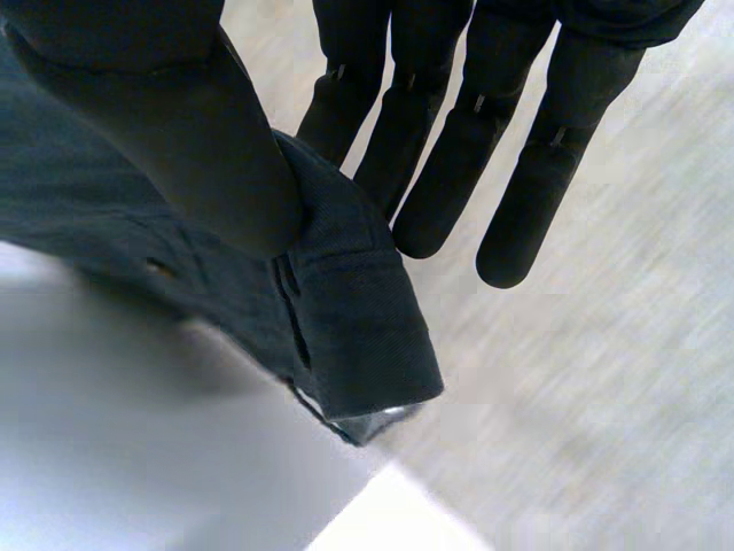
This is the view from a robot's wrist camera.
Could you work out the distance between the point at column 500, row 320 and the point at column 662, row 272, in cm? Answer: 17.3 centimeters
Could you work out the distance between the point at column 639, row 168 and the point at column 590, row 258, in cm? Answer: 11.0 centimeters
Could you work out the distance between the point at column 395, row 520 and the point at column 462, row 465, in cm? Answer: 9.6 centimeters
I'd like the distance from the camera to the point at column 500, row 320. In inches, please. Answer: 20.2 inches
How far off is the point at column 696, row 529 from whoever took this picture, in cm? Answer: 44.4 centimeters
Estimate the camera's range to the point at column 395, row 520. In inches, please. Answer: 19.4 inches
